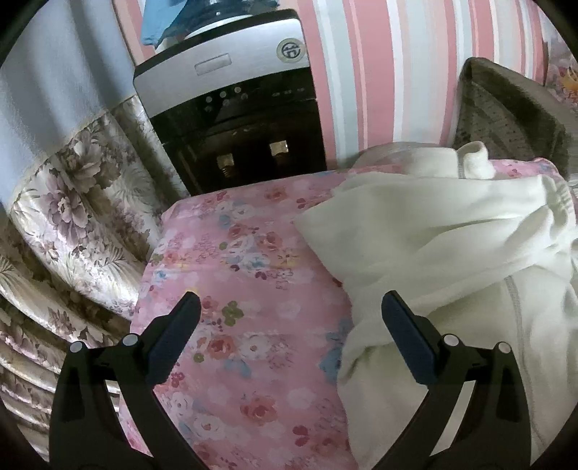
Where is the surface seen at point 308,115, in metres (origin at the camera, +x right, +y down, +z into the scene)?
(0.041, -0.239, 0.412)

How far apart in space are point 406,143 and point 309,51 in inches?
20.26

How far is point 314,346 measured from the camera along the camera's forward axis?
0.657ft

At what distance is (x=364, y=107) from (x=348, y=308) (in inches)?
28.17

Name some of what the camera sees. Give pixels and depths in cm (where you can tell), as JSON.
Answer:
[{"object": "pink floral sheet", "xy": [252, 253], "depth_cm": 29.3}, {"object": "cream-white fleece garment", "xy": [451, 224], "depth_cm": 19.8}, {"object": "floral curtain", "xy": [72, 216]}]

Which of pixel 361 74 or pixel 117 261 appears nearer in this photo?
pixel 117 261

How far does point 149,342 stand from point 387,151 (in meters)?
0.869

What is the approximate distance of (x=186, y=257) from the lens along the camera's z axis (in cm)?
31.4

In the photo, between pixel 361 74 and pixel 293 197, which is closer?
pixel 293 197

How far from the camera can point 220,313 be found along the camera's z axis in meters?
0.244

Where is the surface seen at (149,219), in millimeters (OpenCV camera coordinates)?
(-345, -32, 475)

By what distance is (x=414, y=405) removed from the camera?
13.0 centimetres

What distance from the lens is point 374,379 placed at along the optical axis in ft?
0.536

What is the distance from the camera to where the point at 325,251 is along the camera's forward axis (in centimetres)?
24.5

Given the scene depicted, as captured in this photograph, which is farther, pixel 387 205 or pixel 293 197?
pixel 293 197

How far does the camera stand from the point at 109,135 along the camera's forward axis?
34.9 centimetres

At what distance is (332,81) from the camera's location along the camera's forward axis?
1.965 ft

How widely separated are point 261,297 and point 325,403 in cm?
13.8
